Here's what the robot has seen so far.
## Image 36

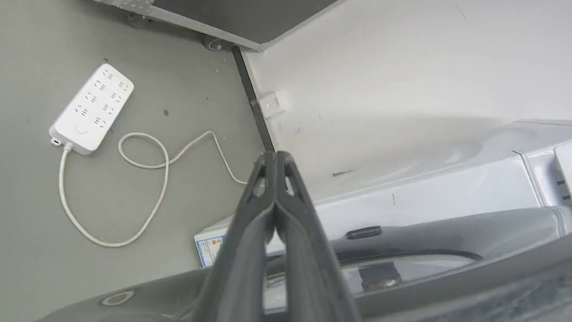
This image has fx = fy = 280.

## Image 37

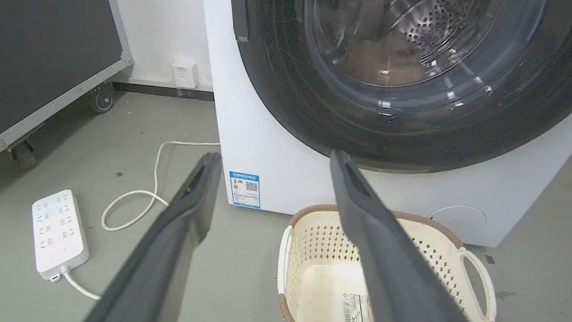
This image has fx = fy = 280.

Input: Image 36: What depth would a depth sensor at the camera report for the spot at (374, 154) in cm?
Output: 110.8
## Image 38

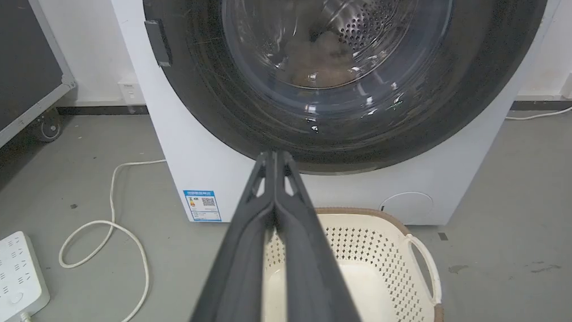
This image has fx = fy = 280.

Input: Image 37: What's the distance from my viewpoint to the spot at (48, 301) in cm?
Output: 53.9
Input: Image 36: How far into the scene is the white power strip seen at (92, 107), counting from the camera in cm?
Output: 62.9
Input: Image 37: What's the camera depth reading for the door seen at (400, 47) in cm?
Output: 43.2
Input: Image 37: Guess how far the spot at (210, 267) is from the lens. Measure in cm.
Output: 60.3
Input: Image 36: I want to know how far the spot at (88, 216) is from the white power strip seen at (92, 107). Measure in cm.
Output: 25.2
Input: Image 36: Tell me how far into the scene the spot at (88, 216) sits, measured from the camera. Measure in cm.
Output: 58.1
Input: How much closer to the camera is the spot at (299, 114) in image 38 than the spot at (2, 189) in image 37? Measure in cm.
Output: 29.4
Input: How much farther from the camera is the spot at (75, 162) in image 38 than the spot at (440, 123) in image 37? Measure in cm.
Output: 50.9
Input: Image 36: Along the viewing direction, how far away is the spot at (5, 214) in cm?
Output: 46.5
